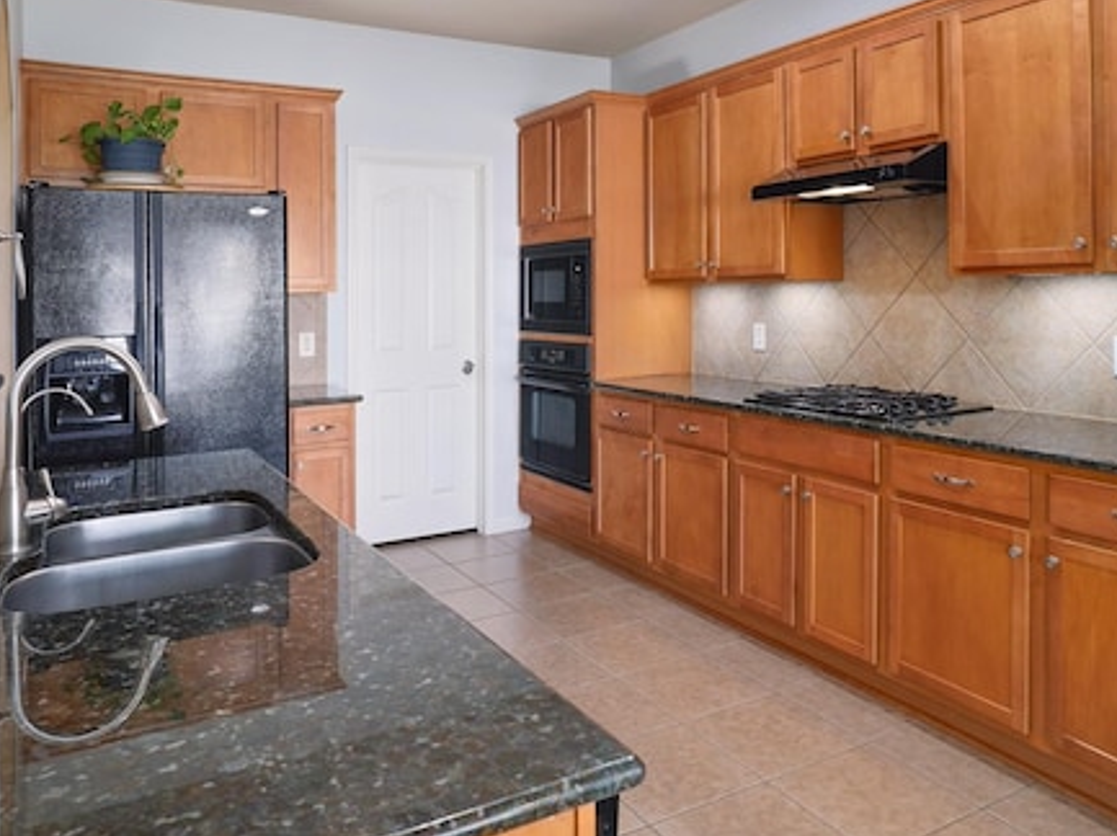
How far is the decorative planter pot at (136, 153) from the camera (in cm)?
372.3
